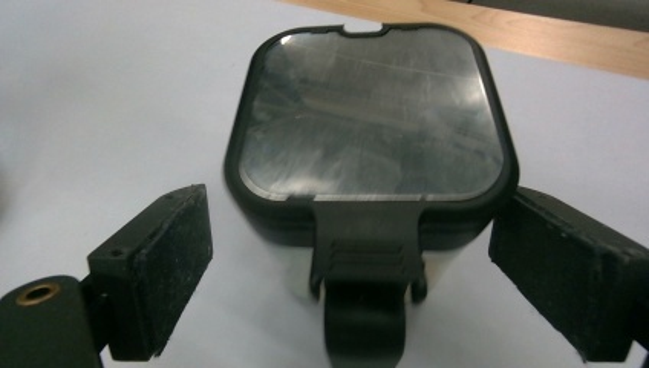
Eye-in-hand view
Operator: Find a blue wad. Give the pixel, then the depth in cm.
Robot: Not in frame.
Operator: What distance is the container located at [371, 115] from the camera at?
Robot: About 8.7 cm.
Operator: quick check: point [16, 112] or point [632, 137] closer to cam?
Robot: Point [632, 137].
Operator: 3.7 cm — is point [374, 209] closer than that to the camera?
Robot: No.
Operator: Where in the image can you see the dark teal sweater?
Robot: Can't see any dark teal sweater.
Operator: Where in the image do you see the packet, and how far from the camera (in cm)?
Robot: Not visible.
